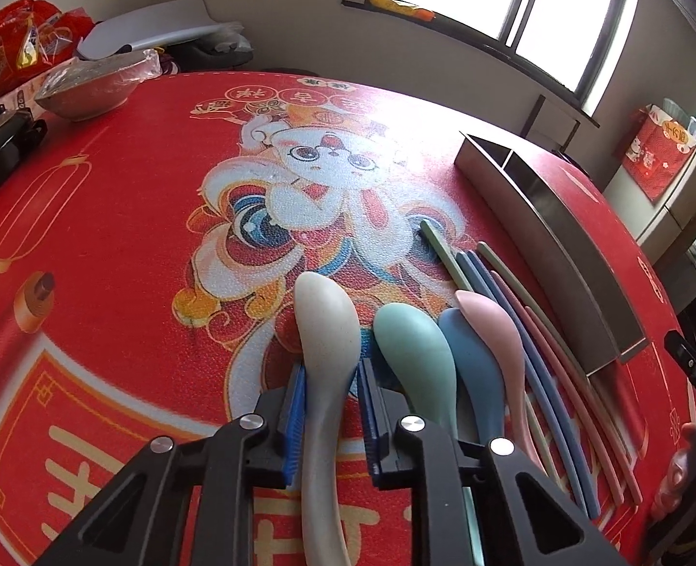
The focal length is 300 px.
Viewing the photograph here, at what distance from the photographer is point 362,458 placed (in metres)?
0.112

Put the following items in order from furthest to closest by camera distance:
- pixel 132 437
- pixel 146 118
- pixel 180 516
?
1. pixel 146 118
2. pixel 132 437
3. pixel 180 516

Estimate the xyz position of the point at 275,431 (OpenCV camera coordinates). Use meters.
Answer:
(-0.021, 0.043, 0.078)

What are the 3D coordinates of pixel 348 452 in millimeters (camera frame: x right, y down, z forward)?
(1, 72, 113)

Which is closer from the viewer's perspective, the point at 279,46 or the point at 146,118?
the point at 146,118

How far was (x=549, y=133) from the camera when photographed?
47.63 inches

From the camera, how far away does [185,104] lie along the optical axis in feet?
0.943

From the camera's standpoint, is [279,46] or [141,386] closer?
[141,386]

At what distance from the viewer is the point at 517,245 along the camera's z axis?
239mm

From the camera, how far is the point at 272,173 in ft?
0.722

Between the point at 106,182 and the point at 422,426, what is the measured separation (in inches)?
10.75

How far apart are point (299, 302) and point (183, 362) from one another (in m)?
0.062

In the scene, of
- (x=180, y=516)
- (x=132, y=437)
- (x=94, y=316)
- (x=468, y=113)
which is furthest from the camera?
(x=468, y=113)

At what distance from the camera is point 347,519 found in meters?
0.094

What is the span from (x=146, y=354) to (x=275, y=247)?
0.310 ft

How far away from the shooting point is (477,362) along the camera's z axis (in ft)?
0.443

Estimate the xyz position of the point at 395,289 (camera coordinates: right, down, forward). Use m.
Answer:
(0.028, 0.003, 0.175)

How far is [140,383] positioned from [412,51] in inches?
52.59

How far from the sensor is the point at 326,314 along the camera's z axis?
4.98 inches

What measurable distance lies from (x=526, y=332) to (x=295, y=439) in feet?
0.546

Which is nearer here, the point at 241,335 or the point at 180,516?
the point at 180,516

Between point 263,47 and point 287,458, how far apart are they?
1278mm

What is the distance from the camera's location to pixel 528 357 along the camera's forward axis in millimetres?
166
